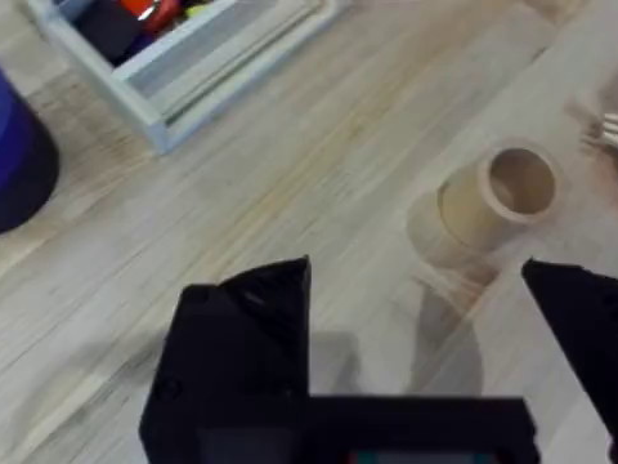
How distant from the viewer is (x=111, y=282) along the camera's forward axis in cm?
29.5

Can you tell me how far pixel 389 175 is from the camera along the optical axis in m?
0.340

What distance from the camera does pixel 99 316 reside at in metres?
0.289

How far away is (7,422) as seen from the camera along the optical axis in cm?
26.6

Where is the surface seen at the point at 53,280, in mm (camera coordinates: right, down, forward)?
(-158, 30, 292)

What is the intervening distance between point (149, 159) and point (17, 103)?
3.39 inches

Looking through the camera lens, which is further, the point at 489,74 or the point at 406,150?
the point at 489,74

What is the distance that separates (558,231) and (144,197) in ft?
0.967

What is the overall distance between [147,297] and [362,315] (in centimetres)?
13.8

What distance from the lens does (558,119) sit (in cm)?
37.2

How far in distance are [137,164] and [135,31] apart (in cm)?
8.6

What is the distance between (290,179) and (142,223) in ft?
0.339

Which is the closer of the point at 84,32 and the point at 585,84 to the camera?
the point at 84,32

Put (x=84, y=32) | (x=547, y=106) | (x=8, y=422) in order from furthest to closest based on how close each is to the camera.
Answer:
(x=547, y=106)
(x=84, y=32)
(x=8, y=422)

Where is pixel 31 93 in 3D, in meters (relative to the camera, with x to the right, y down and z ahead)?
(-0.191, -0.095, 0.326)

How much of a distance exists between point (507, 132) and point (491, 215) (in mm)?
113

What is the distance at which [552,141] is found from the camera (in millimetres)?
365

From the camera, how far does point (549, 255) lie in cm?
33.6

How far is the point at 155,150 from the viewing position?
12.61 inches

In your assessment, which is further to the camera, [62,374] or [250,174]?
[250,174]

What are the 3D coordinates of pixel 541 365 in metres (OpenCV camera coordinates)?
(0.156, 0.089, 0.312)

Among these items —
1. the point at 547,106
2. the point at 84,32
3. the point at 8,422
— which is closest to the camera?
the point at 8,422

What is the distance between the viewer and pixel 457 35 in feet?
1.262
